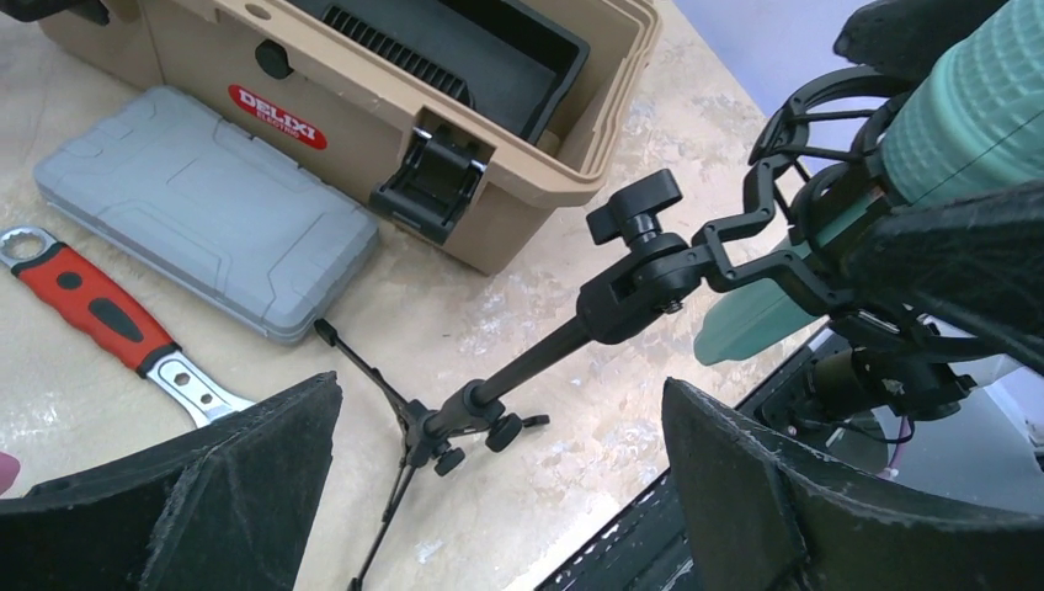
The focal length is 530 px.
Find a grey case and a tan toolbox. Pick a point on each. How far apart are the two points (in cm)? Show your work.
Grey case: at (175, 185), depth: about 36.3 cm
Tan toolbox: at (328, 128), depth: about 38.1 cm
Offset across the image: about 10.9 cm
Depth offset = 38.1 - 36.3 = 1.8 cm
Straight-line distance = sqrt(offset across the image^2 + depth offset^2) = sqrt(10.9^2 + 1.8^2) = 11.0 cm
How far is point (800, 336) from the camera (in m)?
0.61
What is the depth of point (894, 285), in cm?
9.5
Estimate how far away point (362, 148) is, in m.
0.39
